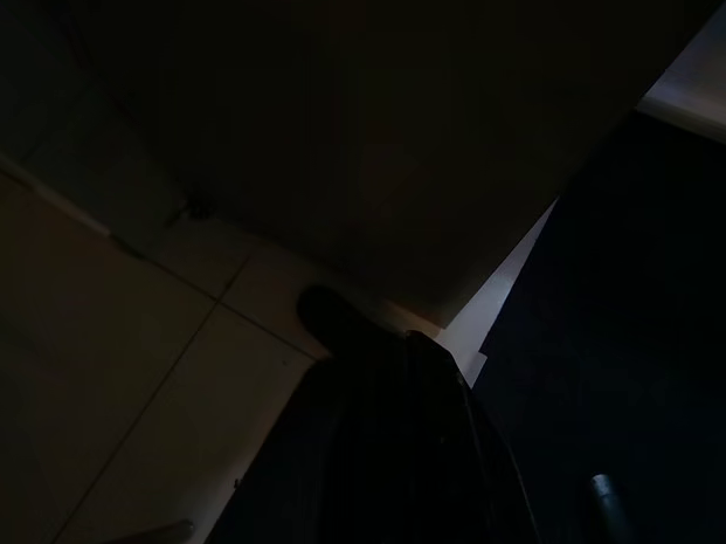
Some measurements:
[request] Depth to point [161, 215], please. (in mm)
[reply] Approx. 758 millimeters.
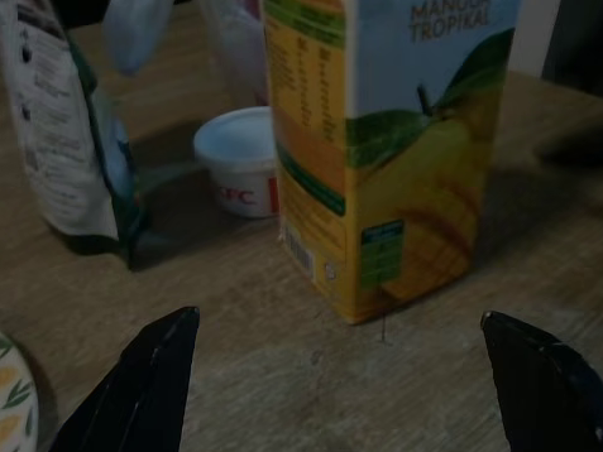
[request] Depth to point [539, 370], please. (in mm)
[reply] Approx. 85 millimeters.
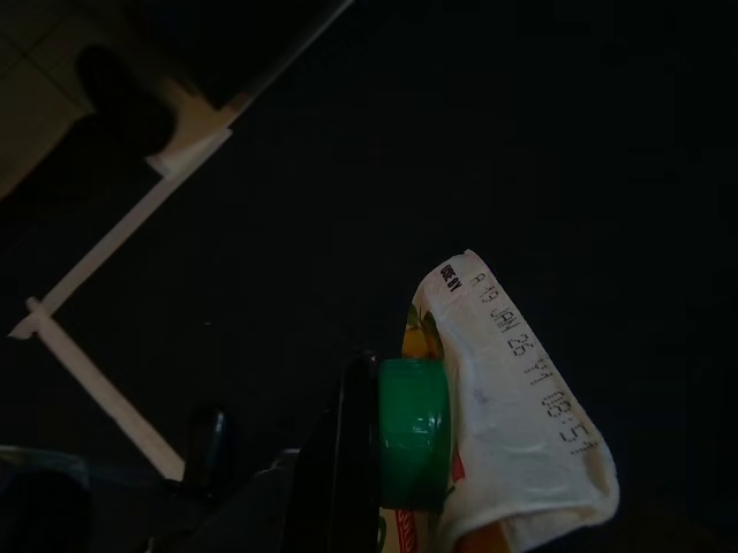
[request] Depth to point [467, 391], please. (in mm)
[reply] Approx. 75 millimeters.
